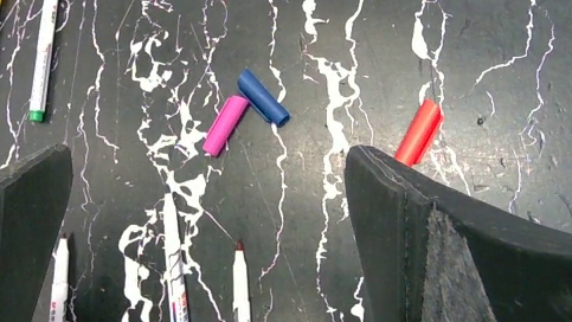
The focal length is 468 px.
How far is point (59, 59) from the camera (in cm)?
35.5
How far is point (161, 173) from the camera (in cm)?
31.3
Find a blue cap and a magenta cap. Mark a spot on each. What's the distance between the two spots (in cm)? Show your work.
Blue cap: at (262, 97), depth ≈ 29.7 cm
Magenta cap: at (225, 124), depth ≈ 30.0 cm
Gap in the image plane ≈ 2.9 cm
Depth gap = 30.0 - 29.7 = 0.3 cm
Straight-line distance = √(gap in the image plane² + depth gap²) = √(2.9² + 0.3²) = 2.9 cm
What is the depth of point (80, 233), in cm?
31.8
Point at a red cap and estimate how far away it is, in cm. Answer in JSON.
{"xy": [418, 133], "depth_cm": 26.9}
